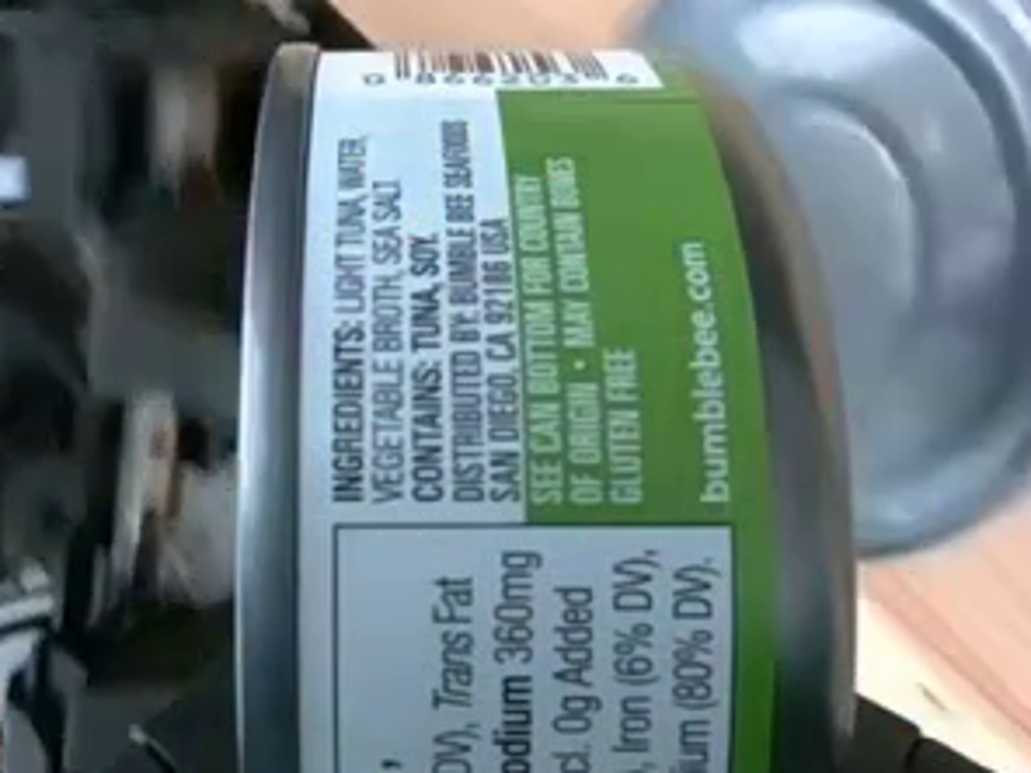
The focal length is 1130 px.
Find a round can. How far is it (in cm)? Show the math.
Pixel: (548, 548)
Edge pixels: (238, 558), (848, 558)
Size in the image = 848 − 238 = 610 px
Real size ≈ 3.7 cm
Distance from the camera = focal length × real size / size in the image = 1130 × 3.7 / 610 = 6.9 cm
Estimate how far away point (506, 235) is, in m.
0.07
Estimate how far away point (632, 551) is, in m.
0.07
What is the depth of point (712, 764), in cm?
6.6
